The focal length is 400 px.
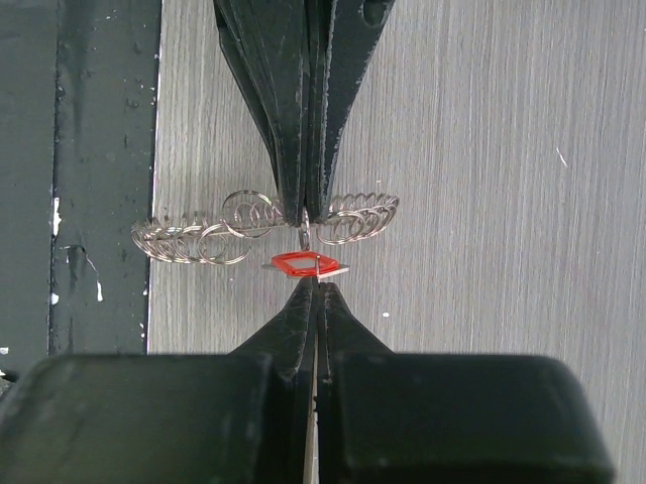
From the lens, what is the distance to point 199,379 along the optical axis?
3.3 centimetres

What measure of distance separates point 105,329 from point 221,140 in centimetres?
15.6

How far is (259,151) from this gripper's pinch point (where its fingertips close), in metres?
0.178

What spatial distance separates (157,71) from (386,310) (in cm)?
25.5

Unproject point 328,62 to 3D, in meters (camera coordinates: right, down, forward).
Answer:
(0.001, -0.051, 0.111)

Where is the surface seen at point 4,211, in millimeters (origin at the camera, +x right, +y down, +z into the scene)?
(-204, -19, 249)

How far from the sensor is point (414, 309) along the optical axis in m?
0.349

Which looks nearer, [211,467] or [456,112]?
[211,467]

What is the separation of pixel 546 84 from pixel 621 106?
4.00 inches

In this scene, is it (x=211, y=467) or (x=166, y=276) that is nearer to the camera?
(x=211, y=467)

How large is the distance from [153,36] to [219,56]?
4.5cm

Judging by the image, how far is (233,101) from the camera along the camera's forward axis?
0.951 ft

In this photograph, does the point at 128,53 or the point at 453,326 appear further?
the point at 453,326

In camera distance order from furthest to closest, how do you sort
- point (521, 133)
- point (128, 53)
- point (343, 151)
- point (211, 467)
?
point (521, 133) → point (343, 151) → point (128, 53) → point (211, 467)

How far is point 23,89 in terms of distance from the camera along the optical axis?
24.8cm

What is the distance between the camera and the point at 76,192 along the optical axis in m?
0.262

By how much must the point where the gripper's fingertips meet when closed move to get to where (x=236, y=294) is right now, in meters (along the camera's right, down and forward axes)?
(-0.064, 0.023, 0.150)

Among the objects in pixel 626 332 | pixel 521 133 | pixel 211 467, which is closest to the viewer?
pixel 211 467

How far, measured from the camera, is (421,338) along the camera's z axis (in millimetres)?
353

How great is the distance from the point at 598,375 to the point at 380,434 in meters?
0.509

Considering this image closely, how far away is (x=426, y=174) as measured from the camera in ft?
1.127

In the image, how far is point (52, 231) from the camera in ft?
0.849

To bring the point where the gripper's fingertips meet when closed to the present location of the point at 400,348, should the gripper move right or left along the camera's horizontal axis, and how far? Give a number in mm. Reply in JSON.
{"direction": "right", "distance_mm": 69}

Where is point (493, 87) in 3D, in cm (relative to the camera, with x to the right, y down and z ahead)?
(15.4, -14.1, 35.9)

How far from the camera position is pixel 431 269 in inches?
13.84

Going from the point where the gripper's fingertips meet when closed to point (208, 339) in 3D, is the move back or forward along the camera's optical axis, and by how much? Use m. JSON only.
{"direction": "forward", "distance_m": 0.146}

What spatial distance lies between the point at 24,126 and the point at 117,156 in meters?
0.055
